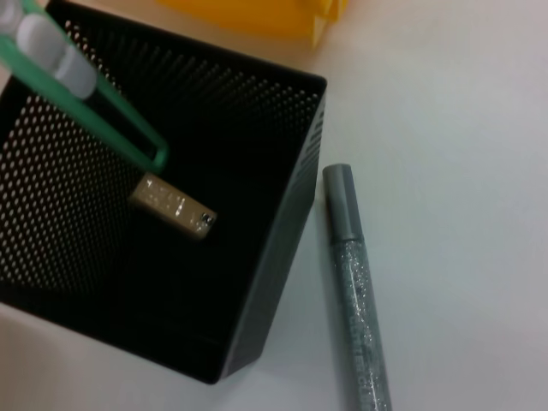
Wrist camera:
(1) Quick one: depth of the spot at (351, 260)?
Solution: It's 20.7 centimeters away.
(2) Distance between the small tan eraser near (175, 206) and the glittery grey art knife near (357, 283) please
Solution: Approximately 7.7 centimeters.
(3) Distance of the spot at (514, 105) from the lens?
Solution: Its depth is about 22.5 centimeters.
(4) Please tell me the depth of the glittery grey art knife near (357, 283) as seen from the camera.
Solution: Estimated at 20.6 centimeters.
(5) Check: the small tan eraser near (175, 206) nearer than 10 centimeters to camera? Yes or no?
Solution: No.
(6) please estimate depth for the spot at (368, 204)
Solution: I'd estimate 22.0 centimeters.
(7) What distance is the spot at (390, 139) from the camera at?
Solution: The depth is 22.6 centimeters.
